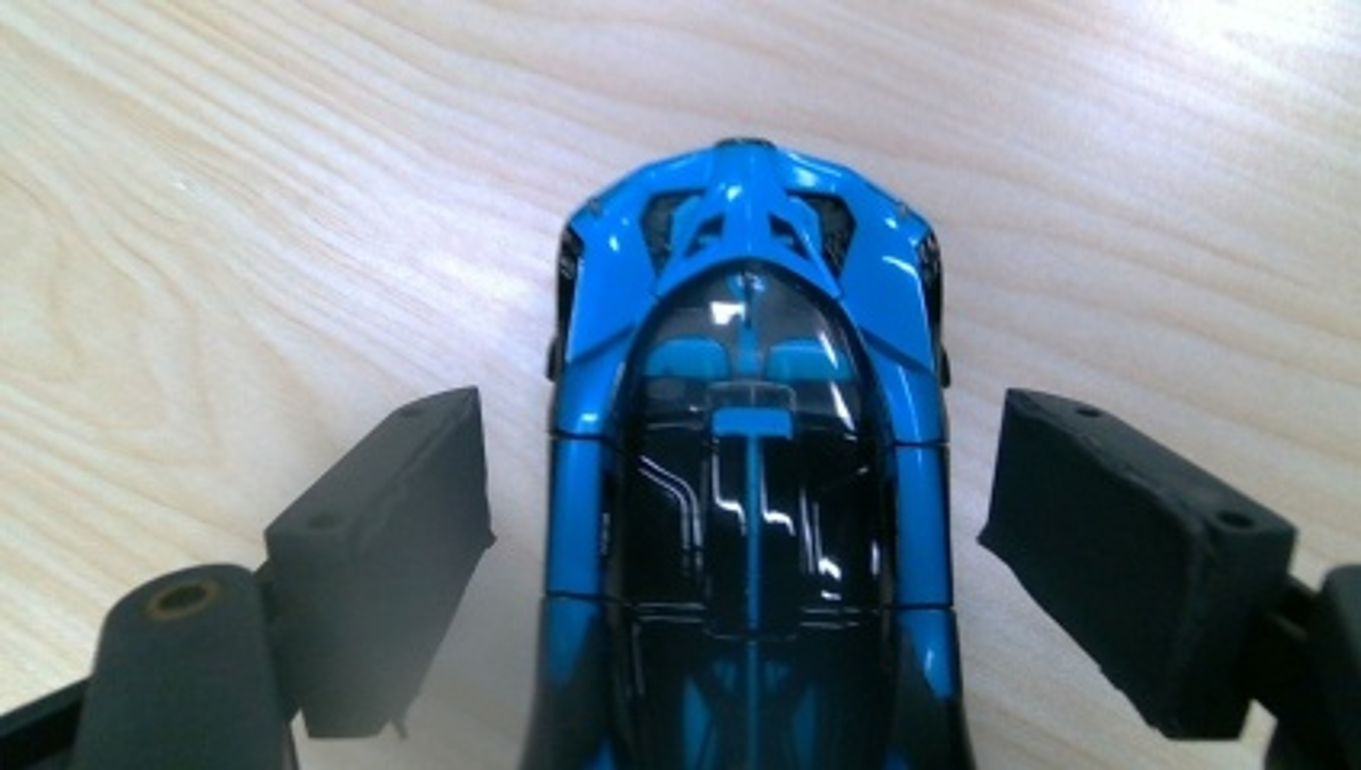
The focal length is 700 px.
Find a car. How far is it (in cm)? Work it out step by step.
Pixel: (749, 646)
Edge pixels: (553, 452), (945, 452)
Size in the image = 945 - 553 = 392 px
Real size ≈ 5.0 cm
Depth = focal length * real size / size in the image = 700 * 5.0 / 392 = 8.9 cm
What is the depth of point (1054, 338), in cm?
13.9
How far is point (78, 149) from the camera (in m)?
0.163
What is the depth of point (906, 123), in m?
0.155
